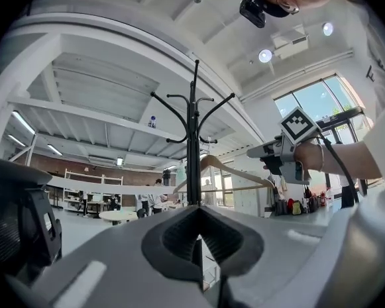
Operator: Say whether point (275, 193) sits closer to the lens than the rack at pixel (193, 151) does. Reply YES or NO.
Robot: NO
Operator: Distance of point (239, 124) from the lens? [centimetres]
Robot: About 190.5 centimetres
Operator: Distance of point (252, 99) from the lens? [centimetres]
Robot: About 346.0 centimetres
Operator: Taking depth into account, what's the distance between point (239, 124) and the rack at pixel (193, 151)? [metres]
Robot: About 1.913 metres
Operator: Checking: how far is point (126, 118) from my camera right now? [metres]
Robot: About 1.892 metres
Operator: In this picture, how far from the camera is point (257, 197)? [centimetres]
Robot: About 291.8 centimetres
